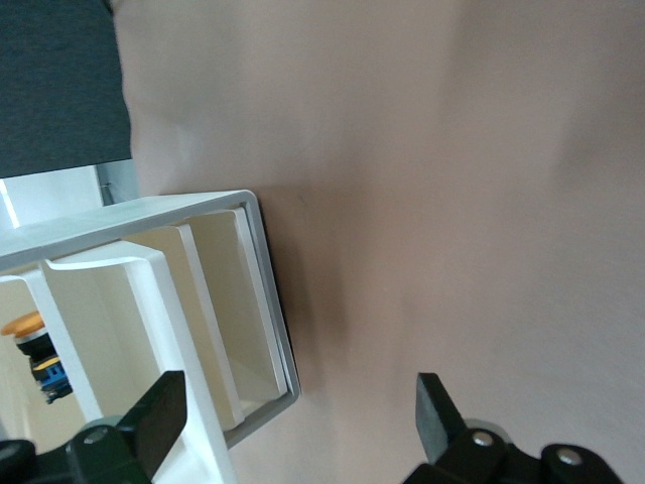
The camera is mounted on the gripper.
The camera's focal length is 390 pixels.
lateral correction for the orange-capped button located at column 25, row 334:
24.5 cm to the left
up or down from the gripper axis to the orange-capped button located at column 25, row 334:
down
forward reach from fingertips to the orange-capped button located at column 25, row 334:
16.3 cm
